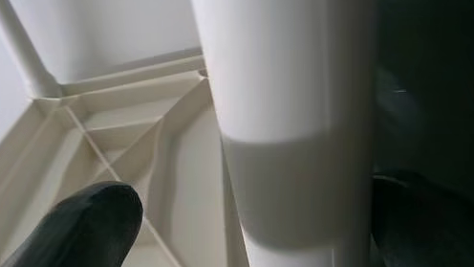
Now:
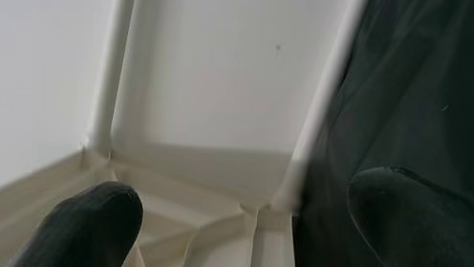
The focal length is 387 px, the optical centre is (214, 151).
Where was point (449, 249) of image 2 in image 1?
on the gripper
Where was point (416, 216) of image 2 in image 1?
on the gripper
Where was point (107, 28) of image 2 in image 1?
out of view
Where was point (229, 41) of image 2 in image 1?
out of view
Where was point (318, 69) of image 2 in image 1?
out of view
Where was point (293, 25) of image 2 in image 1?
out of view
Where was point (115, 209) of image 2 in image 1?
on the gripper
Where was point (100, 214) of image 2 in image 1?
on the gripper
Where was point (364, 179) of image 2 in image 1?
on the gripper
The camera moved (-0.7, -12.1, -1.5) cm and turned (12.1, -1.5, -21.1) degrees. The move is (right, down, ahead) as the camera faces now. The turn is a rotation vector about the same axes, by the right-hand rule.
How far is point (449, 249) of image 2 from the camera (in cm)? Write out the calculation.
Same point in image 1: it moves with the camera, so can't triangulate
Depth by eye ≈ 6.8 cm
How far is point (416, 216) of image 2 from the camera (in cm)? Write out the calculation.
Same point in image 1: it moves with the camera, so can't triangulate
Depth by eye ≈ 7.8 cm
